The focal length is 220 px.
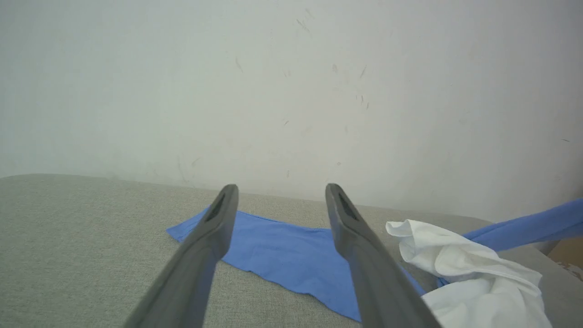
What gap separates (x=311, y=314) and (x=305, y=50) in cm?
45.6

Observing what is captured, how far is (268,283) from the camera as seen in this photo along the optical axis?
0.244 meters

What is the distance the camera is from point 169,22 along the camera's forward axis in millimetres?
427

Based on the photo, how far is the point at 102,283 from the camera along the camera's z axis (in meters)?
0.210

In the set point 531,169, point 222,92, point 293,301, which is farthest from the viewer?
point 531,169

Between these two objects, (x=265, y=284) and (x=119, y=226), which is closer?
(x=265, y=284)

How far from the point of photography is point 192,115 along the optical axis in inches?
19.74

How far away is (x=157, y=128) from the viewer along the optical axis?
506 mm

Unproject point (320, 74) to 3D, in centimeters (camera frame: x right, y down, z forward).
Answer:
(6.9, -18.6, 49.3)

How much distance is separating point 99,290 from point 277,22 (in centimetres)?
48.7

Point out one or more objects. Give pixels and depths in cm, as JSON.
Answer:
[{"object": "flat sleeve", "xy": [282, 255], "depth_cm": 27.9}]

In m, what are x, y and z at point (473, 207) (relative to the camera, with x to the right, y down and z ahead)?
(0.580, 0.151, 0.699)

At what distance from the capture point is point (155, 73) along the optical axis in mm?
461

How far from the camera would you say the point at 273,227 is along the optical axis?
330 mm

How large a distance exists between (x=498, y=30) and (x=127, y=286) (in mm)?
813

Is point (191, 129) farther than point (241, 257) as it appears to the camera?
Yes

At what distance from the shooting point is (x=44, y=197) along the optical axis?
31.9 cm

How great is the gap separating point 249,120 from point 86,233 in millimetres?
345
